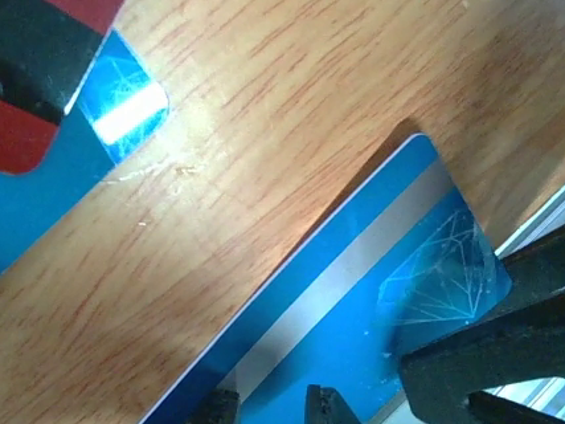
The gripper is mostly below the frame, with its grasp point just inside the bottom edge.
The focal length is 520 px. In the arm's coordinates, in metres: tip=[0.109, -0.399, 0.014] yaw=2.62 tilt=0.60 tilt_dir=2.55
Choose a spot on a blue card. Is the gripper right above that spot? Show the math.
Blue card: at (400, 268)
Spot straight below the gripper: (252, 393)
Gap right in the image ≈ 0.035 m
Gap up in the image ≈ 0.017 m
Image right, in the arm's axes = (cos(yaw), sin(yaw)) = (cos(2.62), sin(2.62)) = (-0.867, 0.498)
Image up, in the arm's axes = (-sin(yaw), cos(yaw)) = (-0.498, -0.867)
Move = gap right × image right + gap up × image up = 0.035 × (-0.867, 0.498) + 0.017 × (-0.498, -0.867) = (-0.039, 0.003) m
New position = tip + move = (0.109, -0.399) + (-0.039, 0.003) = (0.070, -0.396) m
Length of the move = √((-0.039)² + 0.003²) = 0.039 m
Lined up (within 0.02 m)? 0.039 ≥ 0.02, so no
